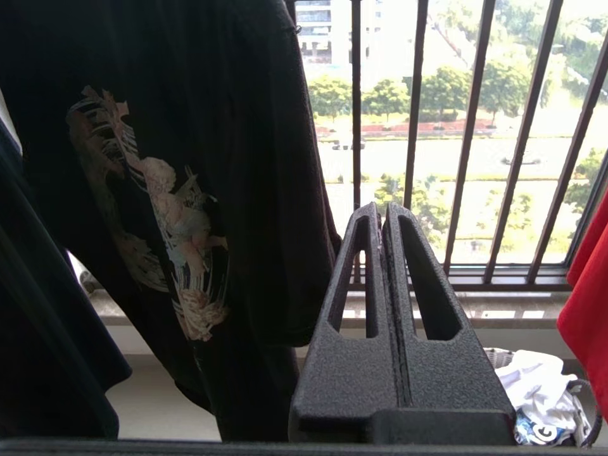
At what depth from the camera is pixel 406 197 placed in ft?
3.689

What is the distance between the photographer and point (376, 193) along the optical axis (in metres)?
1.129

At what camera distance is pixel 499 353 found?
3.213 feet

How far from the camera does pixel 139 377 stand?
1411mm

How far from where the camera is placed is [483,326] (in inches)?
45.70

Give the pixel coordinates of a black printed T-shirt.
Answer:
(180, 189)

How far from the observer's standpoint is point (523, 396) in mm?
875
